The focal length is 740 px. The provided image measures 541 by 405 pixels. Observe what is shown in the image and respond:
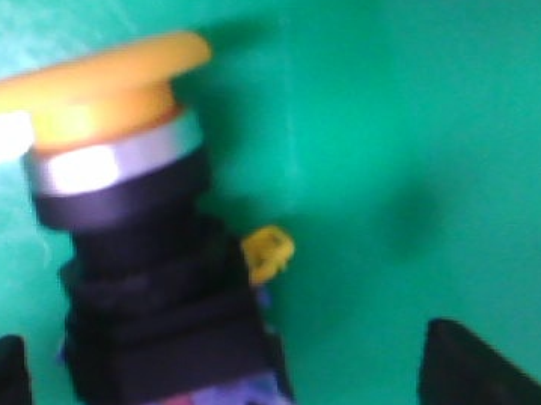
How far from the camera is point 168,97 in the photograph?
0.11 metres

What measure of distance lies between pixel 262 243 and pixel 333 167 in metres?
0.03

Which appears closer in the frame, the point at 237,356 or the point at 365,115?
the point at 237,356

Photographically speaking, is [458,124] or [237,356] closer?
[237,356]

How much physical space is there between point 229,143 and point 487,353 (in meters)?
0.06

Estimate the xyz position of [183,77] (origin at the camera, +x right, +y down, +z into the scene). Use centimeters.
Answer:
(-1.7, -2.4, 13.9)

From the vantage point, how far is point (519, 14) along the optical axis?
14.7 cm

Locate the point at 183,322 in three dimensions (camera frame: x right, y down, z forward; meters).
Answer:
(-0.013, 0.019, 0.114)

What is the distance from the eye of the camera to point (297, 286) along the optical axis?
14.9cm

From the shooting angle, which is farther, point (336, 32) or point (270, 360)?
point (336, 32)

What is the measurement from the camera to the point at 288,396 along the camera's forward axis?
0.404ft

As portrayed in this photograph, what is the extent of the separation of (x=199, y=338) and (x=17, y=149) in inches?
2.10

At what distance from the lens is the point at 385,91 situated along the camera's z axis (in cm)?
14.5

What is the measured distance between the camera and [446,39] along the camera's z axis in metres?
0.15

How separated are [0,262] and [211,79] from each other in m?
0.05

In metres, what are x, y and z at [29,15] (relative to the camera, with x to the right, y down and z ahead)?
(-0.045, -0.035, 0.135)

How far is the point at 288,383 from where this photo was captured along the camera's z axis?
12.8 centimetres

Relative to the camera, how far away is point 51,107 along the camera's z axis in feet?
0.33

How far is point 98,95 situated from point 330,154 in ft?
0.19

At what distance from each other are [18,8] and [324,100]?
0.06 metres

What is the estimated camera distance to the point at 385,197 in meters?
0.15
